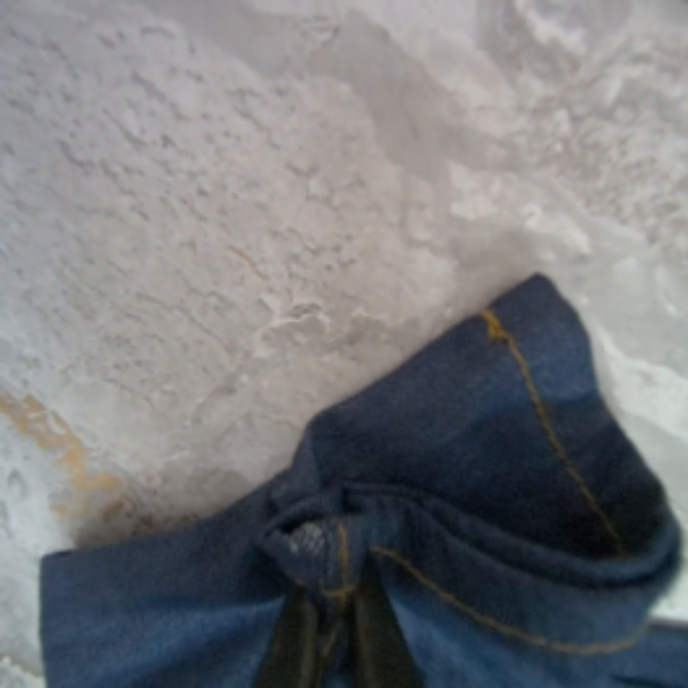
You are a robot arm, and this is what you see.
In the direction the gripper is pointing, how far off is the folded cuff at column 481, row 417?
1.0 cm.

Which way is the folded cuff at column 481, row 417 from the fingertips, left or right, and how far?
Right by 3.4 cm.

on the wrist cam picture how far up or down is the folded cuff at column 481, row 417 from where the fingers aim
Up by 3.7 cm.

